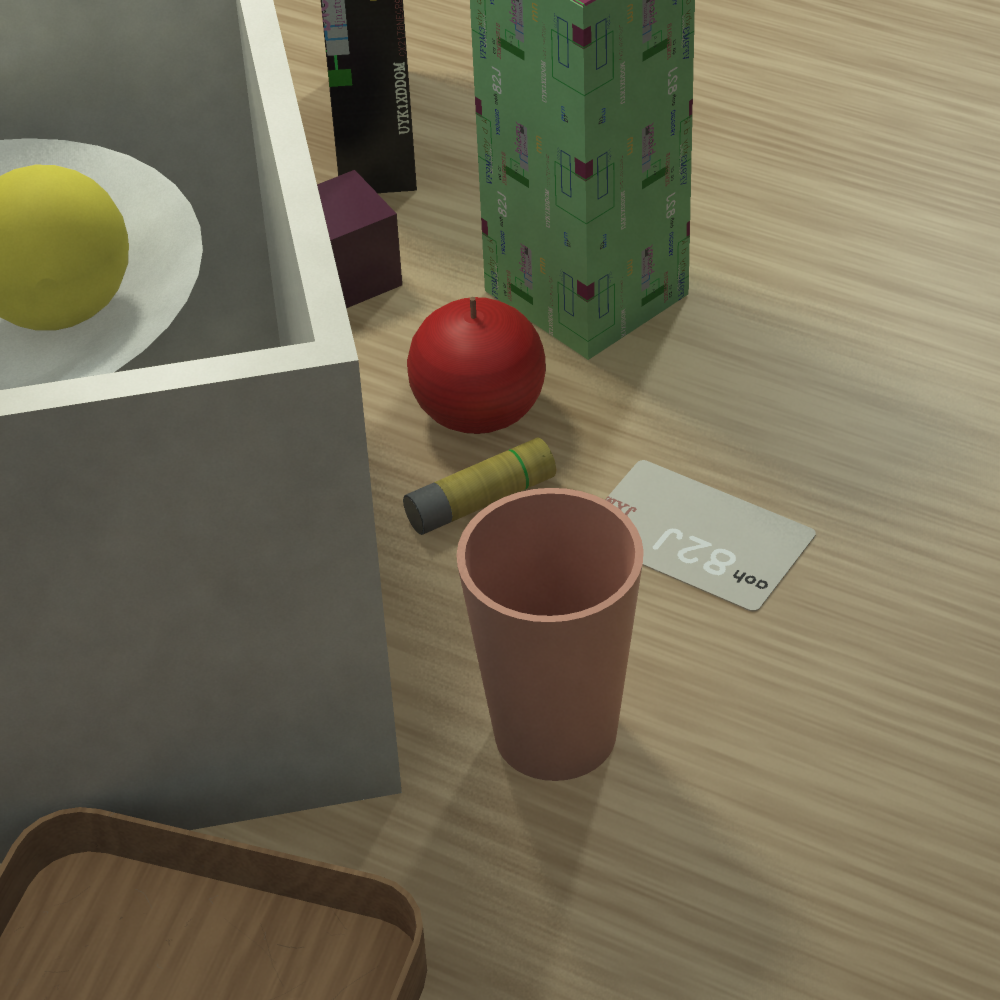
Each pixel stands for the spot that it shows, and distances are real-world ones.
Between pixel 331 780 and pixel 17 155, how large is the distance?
0.894ft

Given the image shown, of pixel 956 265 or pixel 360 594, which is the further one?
pixel 956 265

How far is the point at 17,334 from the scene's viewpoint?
3.043 feet

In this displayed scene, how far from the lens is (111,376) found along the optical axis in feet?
2.648

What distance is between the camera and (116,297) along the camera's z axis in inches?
36.87

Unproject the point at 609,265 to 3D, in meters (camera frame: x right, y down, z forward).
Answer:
(0.048, -0.103, 1.108)

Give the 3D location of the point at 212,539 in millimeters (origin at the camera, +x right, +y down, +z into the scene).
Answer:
(-97, 13, 851)

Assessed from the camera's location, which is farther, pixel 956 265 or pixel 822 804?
pixel 956 265

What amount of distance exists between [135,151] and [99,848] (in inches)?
11.38

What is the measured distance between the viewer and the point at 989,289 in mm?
1161

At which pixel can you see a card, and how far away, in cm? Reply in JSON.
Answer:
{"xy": [709, 535], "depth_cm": 105.4}

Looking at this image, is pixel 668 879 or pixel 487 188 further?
pixel 487 188

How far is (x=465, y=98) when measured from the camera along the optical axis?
1.282 metres

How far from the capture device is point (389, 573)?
104.6 cm

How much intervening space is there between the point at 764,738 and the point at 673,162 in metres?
0.272

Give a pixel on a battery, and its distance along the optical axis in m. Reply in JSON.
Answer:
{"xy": [479, 486], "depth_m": 1.058}

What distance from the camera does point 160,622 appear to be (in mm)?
874

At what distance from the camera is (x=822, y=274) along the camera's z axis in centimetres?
117.3

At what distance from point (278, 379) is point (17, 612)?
5.12 inches
